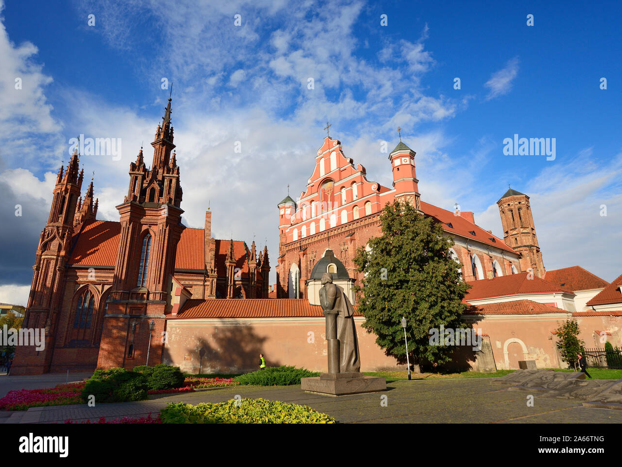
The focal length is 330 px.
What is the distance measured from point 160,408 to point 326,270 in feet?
74.9

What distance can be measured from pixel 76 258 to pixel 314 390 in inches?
1214

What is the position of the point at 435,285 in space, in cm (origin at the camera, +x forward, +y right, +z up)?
(2158, 819, -339)

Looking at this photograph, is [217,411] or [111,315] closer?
[217,411]

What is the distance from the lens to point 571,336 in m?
23.9

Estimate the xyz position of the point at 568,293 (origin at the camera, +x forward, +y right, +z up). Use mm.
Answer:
(31393, 24639, -5684)

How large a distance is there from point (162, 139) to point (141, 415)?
26.5 meters

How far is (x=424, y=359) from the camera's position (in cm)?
2416

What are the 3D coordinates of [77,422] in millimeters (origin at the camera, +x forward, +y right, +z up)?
(7537, -5347, -4318)

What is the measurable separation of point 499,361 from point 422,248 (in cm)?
1146

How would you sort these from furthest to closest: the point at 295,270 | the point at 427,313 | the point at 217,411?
the point at 295,270 → the point at 427,313 → the point at 217,411

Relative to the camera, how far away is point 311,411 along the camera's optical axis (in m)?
6.00

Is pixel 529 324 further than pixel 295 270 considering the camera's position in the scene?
No

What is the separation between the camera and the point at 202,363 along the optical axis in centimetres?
2186

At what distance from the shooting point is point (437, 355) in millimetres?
22516

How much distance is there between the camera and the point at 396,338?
73.5ft

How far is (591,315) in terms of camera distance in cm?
2830

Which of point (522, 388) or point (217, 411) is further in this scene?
point (522, 388)

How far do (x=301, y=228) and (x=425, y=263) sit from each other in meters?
18.9

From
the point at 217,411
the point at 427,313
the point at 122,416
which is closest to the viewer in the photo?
the point at 217,411

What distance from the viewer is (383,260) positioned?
23428 mm

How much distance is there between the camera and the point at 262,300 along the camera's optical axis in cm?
2494
